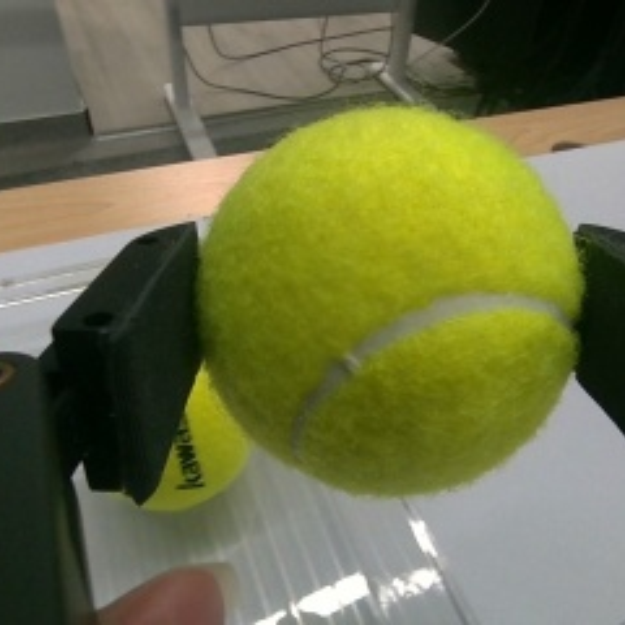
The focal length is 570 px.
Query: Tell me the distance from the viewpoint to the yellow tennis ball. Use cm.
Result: 6.6 cm
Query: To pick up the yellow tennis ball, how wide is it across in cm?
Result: 5.6 cm
